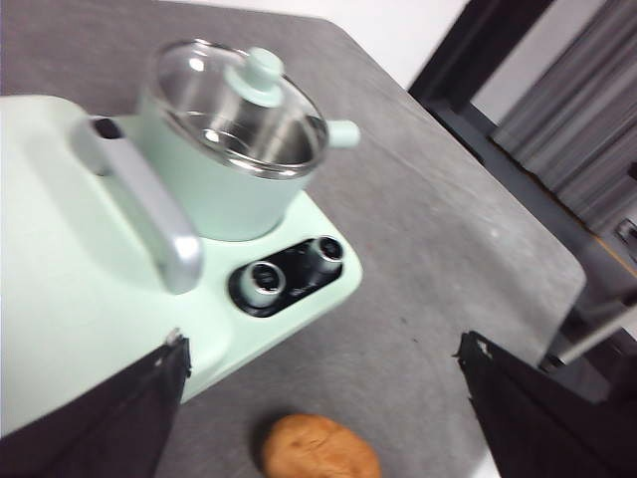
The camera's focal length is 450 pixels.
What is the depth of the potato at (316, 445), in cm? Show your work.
Real size ≈ 8.8 cm
Edge pixels: (263, 445), (369, 445)
Apparent size = 369 - 263 = 106 px
Distance from the camera = focal length * real size / apparent size = 450 * 8.8 / 106 = 37.4 cm
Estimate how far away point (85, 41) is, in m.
0.56
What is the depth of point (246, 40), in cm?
78.2
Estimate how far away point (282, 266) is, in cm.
40.3
